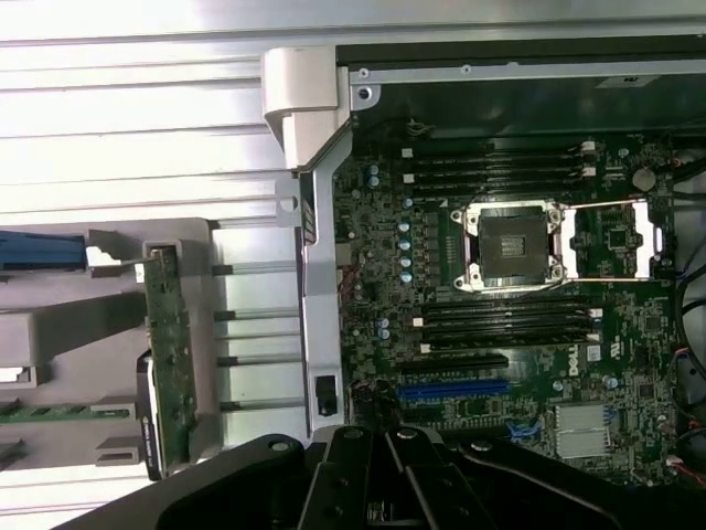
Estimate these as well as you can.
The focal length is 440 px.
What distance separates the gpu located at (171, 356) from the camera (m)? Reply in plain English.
In this image, the depth of the gpu located at (171, 356) is roughly 0.314 m.
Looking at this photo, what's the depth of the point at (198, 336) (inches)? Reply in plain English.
The camera is separated from the point at (198, 336) by 14.6 in.
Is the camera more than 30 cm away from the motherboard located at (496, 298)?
Yes
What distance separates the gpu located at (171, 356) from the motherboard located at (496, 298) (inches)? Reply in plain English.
distance from the gpu located at (171, 356) to the motherboard located at (496, 298) is roughly 10.2 in
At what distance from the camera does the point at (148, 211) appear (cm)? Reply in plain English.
Seen from the camera, the point at (148, 211) lies at a depth of 37.1 cm.
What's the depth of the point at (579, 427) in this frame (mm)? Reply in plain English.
From where the picture was taken, the point at (579, 427) is about 364 mm away.
